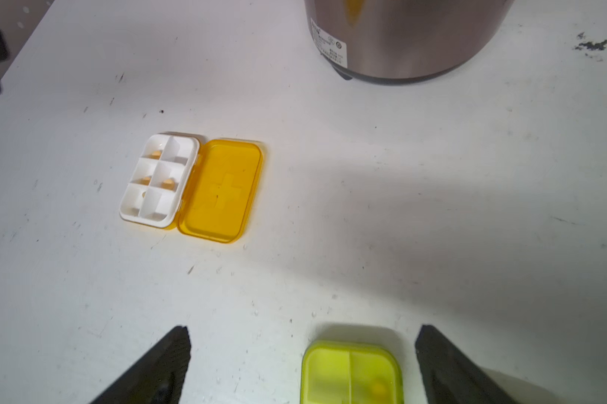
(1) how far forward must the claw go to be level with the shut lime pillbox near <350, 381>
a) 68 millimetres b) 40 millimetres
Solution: b) 40 millimetres
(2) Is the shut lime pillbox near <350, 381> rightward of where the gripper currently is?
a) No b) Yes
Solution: b) Yes
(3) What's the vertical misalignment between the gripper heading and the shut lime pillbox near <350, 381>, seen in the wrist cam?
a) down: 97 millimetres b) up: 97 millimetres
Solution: a) down: 97 millimetres
